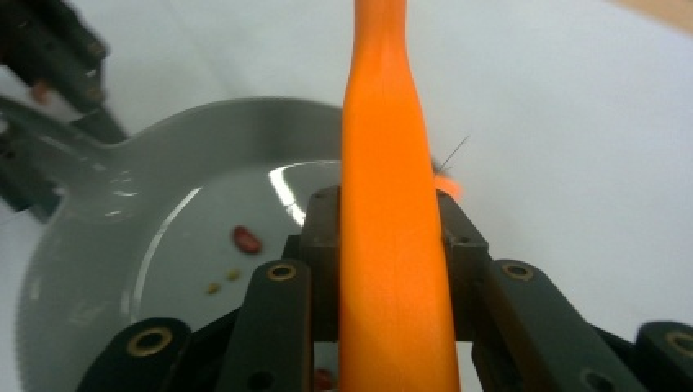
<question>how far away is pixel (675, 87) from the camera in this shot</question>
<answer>9.2 in.</answer>
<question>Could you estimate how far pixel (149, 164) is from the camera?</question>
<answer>7.1 in.</answer>
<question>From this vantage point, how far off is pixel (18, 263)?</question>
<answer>7.0 in.</answer>
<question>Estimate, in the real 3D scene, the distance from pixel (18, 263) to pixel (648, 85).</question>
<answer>15.2 in.</answer>
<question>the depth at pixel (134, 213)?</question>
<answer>7.1 in.</answer>
